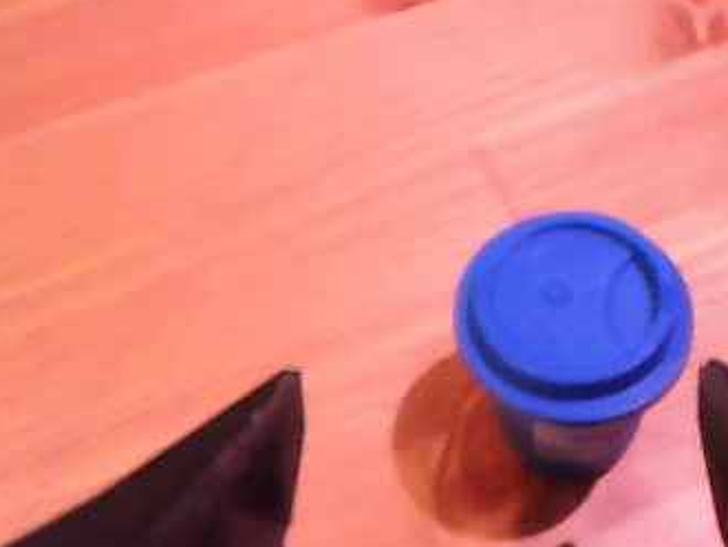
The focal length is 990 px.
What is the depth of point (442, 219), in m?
0.215
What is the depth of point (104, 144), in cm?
23.5
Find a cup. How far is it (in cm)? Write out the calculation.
Pixel: (574, 316)
Edge pixels: (467, 265), (656, 399)
Size in pixels = √((656 − 467)² + (399 − 265)²) = 232 px
Physical size ≈ 3.5 cm
Depth = focal length × physical size ÷ size in pixels = 990 × 3.5 ÷ 232 = 14.9 cm
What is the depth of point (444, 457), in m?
0.181
